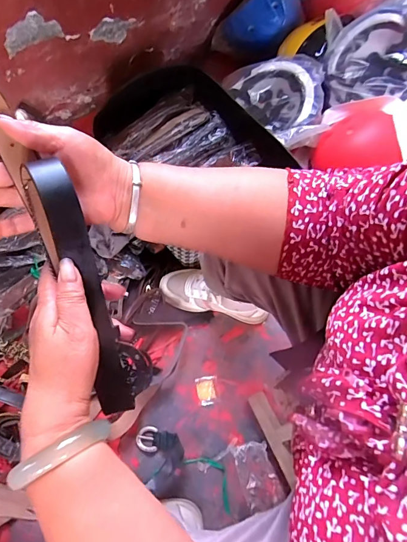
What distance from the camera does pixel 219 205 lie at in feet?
1.046

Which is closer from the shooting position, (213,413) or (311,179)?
(311,179)

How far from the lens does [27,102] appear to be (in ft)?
2.866

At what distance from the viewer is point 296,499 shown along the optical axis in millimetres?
307

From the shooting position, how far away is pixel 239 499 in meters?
0.751

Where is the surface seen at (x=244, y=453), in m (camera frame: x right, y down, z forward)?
(0.064, 0.344, 0.752)

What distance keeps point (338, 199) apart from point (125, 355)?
8.87 inches

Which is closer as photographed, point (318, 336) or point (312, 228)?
point (312, 228)

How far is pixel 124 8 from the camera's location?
2.672 feet

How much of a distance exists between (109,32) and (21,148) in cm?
76.3

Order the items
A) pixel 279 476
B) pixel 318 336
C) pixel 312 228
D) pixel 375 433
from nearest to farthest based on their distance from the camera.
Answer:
1. pixel 375 433
2. pixel 312 228
3. pixel 318 336
4. pixel 279 476

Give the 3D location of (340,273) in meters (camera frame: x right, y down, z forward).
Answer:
(0.115, -0.001, 0.348)

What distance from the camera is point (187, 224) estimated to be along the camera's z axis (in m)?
0.319

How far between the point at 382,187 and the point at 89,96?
0.945 m

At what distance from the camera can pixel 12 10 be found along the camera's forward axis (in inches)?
26.42

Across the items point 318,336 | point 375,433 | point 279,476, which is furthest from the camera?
point 279,476

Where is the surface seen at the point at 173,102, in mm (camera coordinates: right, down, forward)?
(-89, -447, 915)

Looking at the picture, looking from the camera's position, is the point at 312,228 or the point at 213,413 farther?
the point at 213,413

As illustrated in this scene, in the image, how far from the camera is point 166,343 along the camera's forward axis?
818mm

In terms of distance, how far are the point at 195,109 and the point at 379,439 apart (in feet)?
2.788

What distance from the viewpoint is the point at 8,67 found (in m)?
0.764

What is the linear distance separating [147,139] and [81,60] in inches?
11.04

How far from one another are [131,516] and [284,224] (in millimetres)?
248
